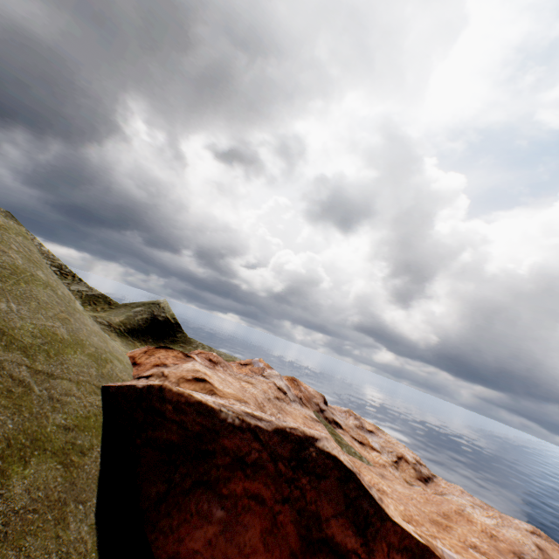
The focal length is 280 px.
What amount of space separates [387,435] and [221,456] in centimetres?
3259

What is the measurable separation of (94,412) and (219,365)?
32.0 feet

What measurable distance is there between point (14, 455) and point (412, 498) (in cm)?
2630

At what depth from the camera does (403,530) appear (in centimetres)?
1099

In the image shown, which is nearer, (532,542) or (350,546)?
(350,546)

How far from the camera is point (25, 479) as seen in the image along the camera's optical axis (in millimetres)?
7574

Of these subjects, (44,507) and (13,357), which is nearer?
(44,507)

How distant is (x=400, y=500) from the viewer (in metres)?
15.3

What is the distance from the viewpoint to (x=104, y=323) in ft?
86.6

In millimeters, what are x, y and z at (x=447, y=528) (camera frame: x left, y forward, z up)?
(-11411, 18969, -16924)

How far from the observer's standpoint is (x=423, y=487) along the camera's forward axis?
28688 mm

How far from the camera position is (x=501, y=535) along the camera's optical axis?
71.2 ft

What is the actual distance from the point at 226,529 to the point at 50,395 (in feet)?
25.5

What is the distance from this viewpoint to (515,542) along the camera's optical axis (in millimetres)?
21594

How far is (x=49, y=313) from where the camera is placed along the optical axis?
11781 millimetres

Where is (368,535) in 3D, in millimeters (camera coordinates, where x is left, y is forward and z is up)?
(-3425, 10797, -9903)

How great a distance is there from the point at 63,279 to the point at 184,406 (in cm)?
3352

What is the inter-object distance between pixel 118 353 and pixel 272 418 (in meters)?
9.41

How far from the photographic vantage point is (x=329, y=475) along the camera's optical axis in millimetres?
11352

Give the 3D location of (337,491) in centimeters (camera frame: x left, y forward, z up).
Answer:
(-234, 1127, -854)

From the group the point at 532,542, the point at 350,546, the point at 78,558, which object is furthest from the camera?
the point at 532,542

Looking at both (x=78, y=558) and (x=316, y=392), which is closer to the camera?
(x=78, y=558)

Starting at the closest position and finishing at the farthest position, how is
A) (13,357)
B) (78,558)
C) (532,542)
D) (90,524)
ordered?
1. (78,558)
2. (90,524)
3. (13,357)
4. (532,542)
